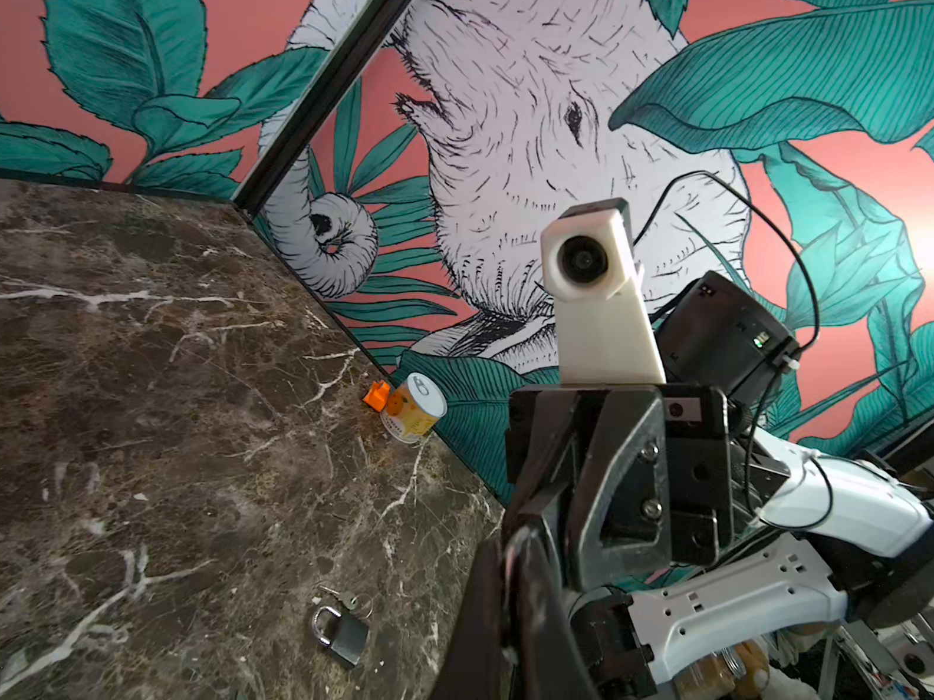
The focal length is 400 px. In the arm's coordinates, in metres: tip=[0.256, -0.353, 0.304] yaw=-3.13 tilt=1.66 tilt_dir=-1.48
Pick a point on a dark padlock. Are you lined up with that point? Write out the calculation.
Dark padlock: pixel (341, 637)
Where the gripper would land, going straight down: (505, 563)
Error right in the picture ≈ 0.076 m (measured parallel to the ground, though from here the point appears left of the landing spot)
Error up in the picture ≈ 0.165 m (measured parallel to the ground, though from here the point appears below the landing spot)
Picture right, in the arm's axes = (cos(yaw), sin(yaw)) = (cos(-3.13), sin(-3.13)) = (-1.000, -0.012)
Picture up, in the arm's axes = (-sin(yaw), cos(yaw)) = (0.012, -1.000)
Move = error right × picture right + error up × picture up = 0.076 × (-1.000, -0.012) + 0.165 × (0.012, -1.000) = (-0.074, -0.166) m
Goal = tip + move = (0.256, -0.353) + (-0.074, -0.166) = (0.182, -0.519) m
Distance to move = √((-0.074)² + (-0.166)²) = 0.182 m
Lined up (within 0.02 m)? 0.182 ≥ 0.02, so no
